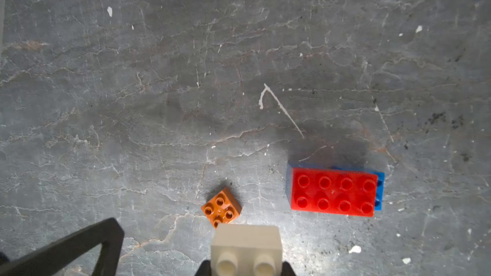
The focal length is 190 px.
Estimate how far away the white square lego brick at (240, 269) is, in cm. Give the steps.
Physical span ≈ 2.9 cm
Endpoints: (211, 268), (280, 271)
Span in pixels = √((280 - 211)² + (271 - 268)²) = 69 px
Depth = focal length · physical span / span in pixels = 190 · 2.9 / 69 = 8.0 cm
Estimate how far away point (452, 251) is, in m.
0.196
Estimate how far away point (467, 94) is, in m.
0.184
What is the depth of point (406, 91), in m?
0.189
